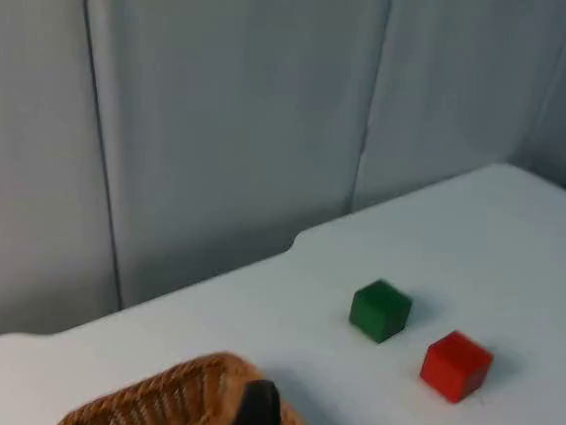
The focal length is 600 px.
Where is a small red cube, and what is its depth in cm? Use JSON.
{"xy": [455, 365], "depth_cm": 64.6}
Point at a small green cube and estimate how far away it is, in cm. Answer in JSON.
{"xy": [379, 310], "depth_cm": 71.5}
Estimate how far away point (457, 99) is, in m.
1.012
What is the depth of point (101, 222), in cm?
74.5
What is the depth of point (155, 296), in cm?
86.5
